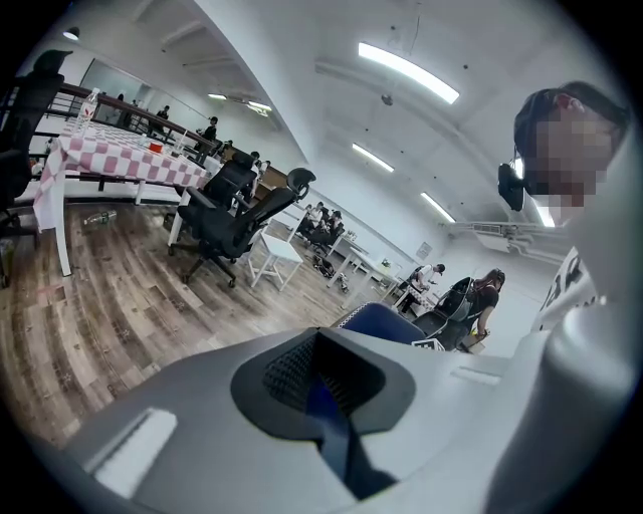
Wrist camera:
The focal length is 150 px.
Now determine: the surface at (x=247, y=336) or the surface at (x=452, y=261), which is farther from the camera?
the surface at (x=452, y=261)

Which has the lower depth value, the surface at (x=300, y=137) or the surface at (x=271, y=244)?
the surface at (x=271, y=244)

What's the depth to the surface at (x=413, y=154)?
~2.93m

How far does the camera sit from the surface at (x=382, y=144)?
~3.31m

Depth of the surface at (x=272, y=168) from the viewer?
~5.07m

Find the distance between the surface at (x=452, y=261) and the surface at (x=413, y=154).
~3.56m

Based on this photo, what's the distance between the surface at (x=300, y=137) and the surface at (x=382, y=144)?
~2.15m

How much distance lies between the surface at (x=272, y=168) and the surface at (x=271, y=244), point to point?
~4.94m

